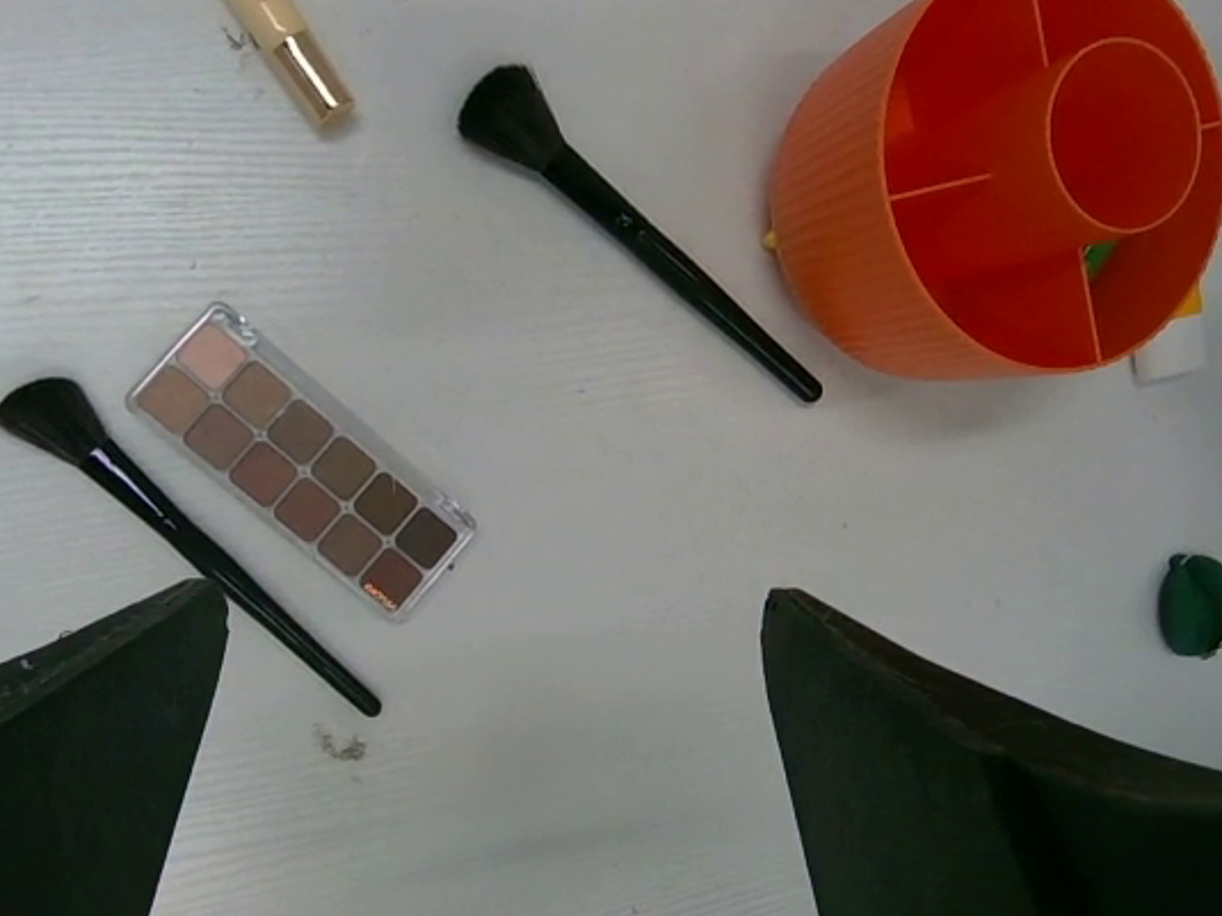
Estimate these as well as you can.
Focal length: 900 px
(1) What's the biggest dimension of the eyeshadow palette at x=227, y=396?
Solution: 12.9 centimetres
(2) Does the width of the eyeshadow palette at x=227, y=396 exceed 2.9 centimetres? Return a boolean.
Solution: true
